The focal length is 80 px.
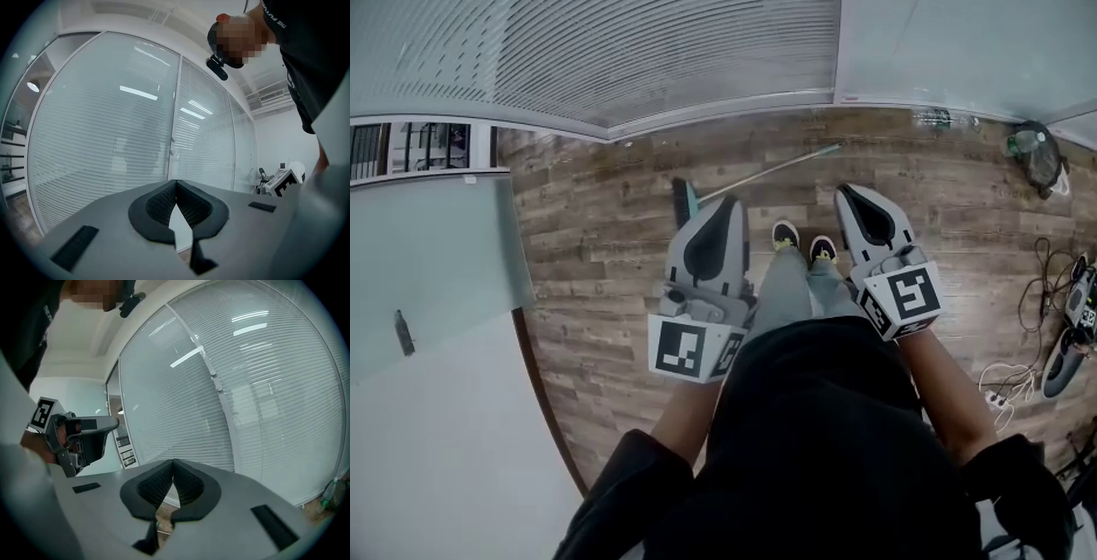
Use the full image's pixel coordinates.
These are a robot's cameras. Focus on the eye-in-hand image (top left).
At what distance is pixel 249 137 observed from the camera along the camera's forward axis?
1.844 metres

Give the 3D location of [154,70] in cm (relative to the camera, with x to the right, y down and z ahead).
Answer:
(-20.0, -65.6, 64.0)

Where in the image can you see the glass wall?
(136, 137)

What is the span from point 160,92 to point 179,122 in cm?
31.2

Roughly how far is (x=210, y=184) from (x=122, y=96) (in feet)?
3.689

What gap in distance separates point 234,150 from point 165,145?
116.2cm

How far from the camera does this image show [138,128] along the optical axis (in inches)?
20.49

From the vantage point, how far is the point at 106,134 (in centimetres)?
41.4

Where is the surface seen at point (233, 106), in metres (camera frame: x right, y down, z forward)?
(1.203, -0.706, 1.449)

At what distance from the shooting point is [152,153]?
54.4 cm

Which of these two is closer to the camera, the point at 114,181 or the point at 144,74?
the point at 114,181

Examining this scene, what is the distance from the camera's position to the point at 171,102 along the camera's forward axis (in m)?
0.675

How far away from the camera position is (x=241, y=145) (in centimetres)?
135.9

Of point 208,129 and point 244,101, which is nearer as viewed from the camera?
point 208,129

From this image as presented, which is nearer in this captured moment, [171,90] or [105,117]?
[105,117]

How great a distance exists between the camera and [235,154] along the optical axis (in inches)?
45.98

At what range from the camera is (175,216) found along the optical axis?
549 millimetres

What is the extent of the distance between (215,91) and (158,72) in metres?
0.934
